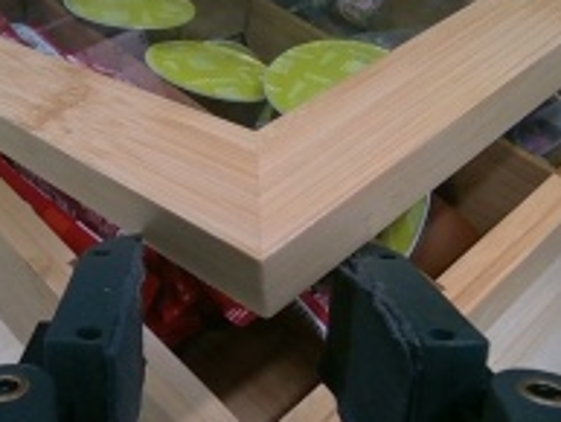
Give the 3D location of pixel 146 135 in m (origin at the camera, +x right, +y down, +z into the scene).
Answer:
(-0.025, -0.014, 0.117)

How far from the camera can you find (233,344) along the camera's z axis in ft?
0.762

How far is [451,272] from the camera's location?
0.597 feet

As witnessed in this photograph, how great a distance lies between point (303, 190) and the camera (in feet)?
0.329

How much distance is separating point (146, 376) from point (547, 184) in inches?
5.50

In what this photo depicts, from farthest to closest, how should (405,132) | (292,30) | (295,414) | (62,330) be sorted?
(292,30) > (295,414) > (405,132) > (62,330)

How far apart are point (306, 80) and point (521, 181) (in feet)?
0.264

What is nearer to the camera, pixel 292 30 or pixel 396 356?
pixel 396 356

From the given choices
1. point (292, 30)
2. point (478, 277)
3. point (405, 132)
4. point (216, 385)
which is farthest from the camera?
point (292, 30)

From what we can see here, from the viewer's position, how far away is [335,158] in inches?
4.15

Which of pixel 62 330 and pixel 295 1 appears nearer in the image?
pixel 62 330

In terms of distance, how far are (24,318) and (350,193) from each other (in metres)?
0.144

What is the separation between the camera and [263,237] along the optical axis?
3.66 inches

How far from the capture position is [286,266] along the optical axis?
0.310ft

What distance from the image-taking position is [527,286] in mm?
266

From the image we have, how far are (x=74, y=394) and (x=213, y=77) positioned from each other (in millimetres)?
177

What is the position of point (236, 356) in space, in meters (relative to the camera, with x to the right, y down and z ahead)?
(-0.016, 0.054, 0.230)

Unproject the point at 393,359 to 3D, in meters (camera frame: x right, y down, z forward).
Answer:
(0.013, 0.018, 0.078)

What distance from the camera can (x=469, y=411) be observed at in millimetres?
74

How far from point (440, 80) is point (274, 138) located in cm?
3.7

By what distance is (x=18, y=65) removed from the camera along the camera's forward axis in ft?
0.532

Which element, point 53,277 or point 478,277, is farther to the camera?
point 478,277

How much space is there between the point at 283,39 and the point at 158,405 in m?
0.171
